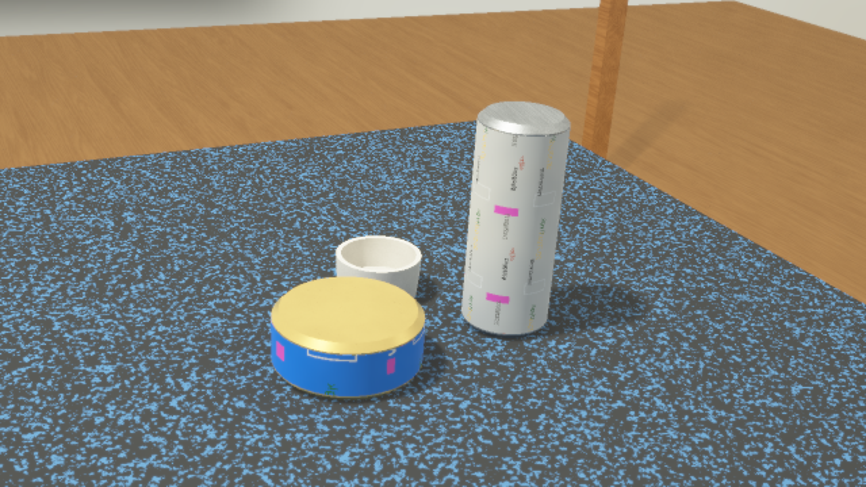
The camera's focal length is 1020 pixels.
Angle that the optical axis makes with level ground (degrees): 25
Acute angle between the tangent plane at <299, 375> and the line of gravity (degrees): 0
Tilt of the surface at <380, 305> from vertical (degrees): 90
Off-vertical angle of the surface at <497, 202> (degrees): 0
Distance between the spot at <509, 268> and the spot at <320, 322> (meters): 0.117
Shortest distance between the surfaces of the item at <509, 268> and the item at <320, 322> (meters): 0.041
